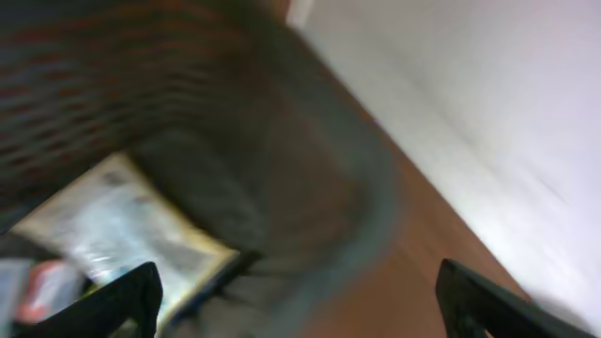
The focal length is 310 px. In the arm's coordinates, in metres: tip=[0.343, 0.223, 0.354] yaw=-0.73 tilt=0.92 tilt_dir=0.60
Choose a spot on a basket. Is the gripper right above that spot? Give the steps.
Basket: at (180, 81)
Where the gripper would land: (221, 299)
Gap right in the picture ≈ -0.085 m
Gap up in the picture ≈ 0.248 m
Picture right, in the arm's axes = (cos(yaw), sin(yaw)) = (cos(-0.73), sin(-0.73)) = (0.745, -0.667)
Picture up, in the arm's axes = (-sin(yaw), cos(yaw)) = (0.667, 0.745)
Move = gap right × picture right + gap up × picture up = -0.085 × (0.745, -0.667) + 0.248 × (0.667, 0.745) = (0.102, 0.241) m
New position = tip + move = (0.343, 0.223) + (0.102, 0.241) = (0.445, 0.464) m
Distance to move = √(0.102² + 0.241²) = 0.262 m
Lined up (within 0.02 m)? 0.262 ≥ 0.02, so no
